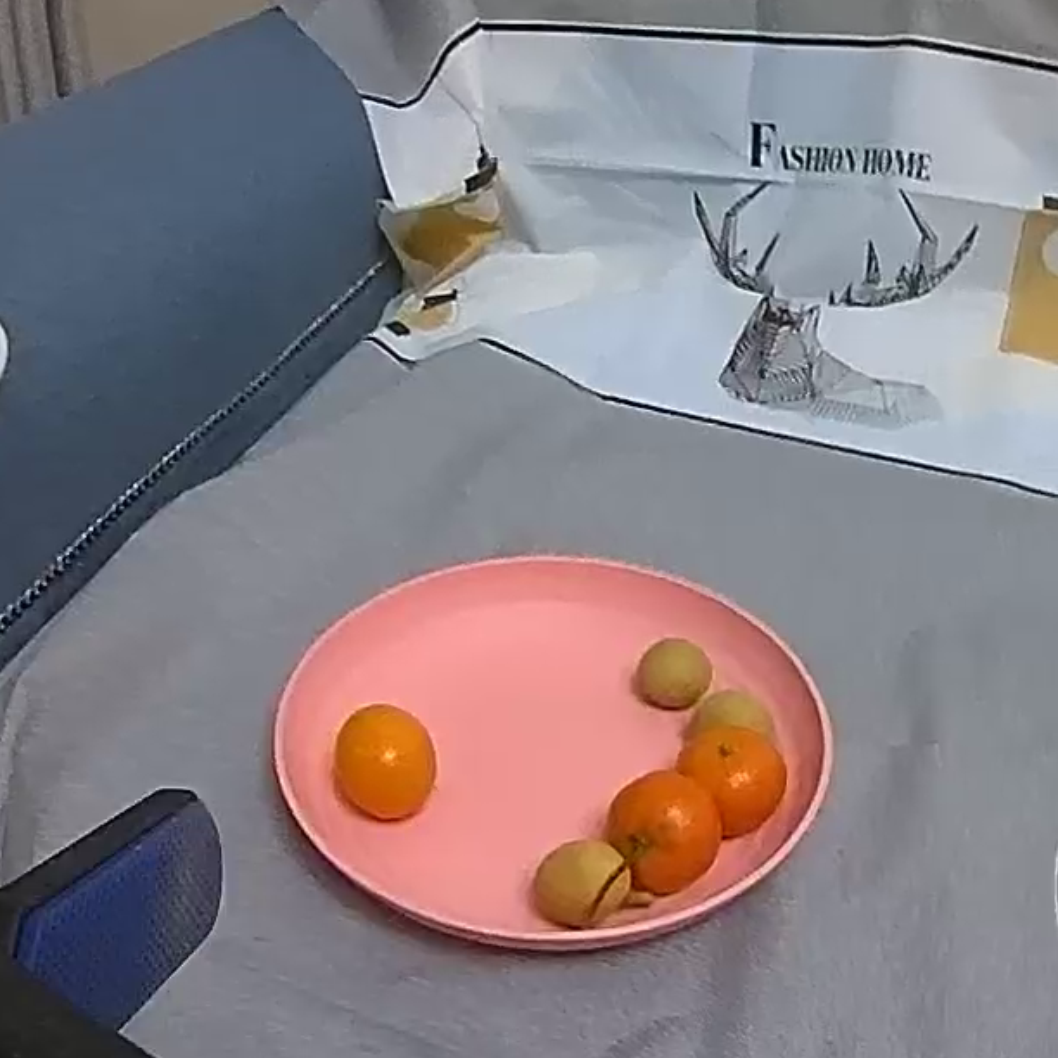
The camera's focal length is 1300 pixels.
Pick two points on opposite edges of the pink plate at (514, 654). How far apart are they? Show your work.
Physical span ≈ 19.7 cm
Opposite edges: (274, 752), (827, 752)
Span in the image = 827 - 274 = 553 px
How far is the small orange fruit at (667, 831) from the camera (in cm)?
43.0
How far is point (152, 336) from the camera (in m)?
0.56
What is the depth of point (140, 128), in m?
0.63
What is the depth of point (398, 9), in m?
0.78
